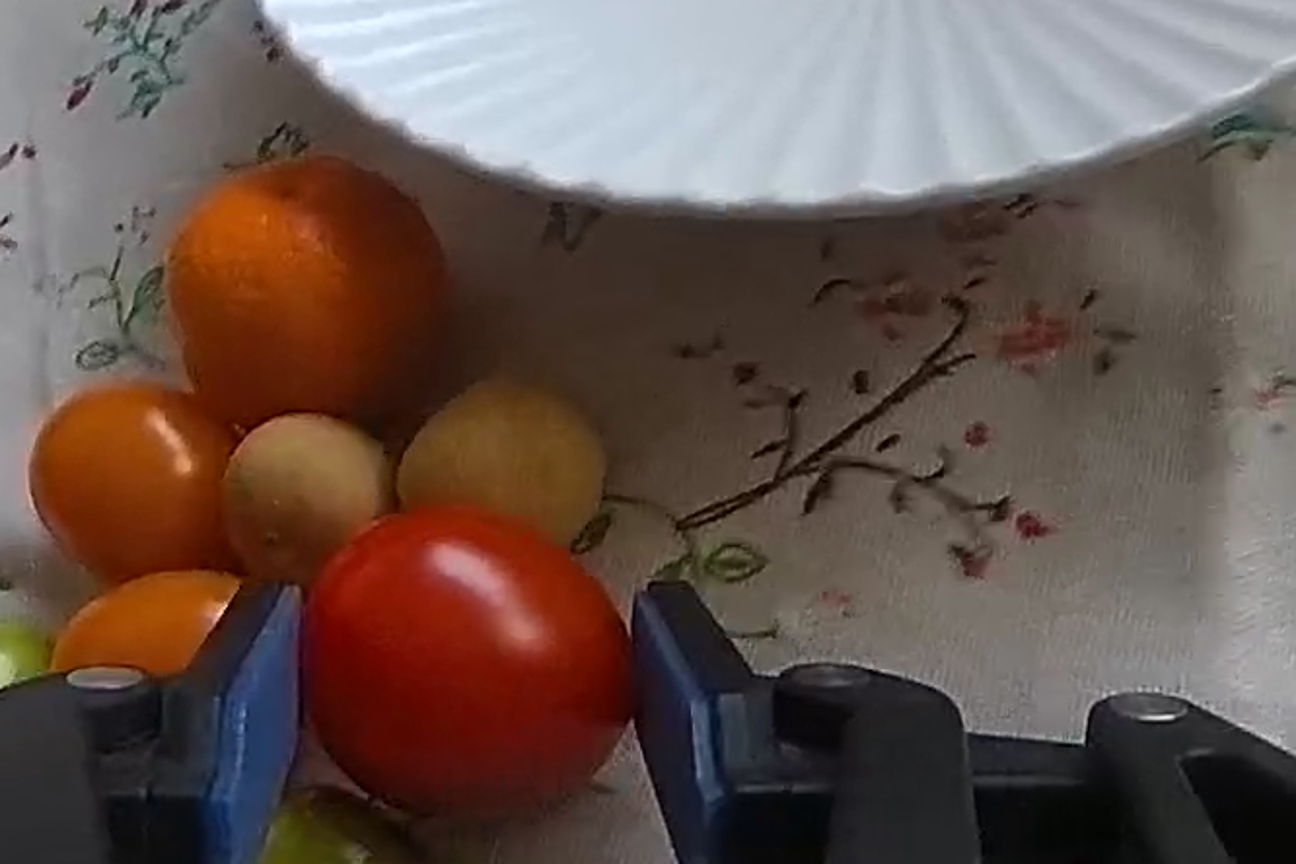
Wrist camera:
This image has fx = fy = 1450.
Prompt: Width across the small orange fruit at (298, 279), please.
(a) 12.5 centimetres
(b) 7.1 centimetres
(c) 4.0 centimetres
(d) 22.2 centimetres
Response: (c)

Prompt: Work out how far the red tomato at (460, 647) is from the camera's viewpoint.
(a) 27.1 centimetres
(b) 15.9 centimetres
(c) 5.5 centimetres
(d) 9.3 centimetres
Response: (b)

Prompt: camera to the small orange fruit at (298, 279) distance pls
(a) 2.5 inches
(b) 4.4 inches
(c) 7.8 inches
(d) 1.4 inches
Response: (c)

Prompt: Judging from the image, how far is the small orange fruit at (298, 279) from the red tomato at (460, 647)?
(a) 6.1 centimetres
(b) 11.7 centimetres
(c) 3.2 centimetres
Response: (a)

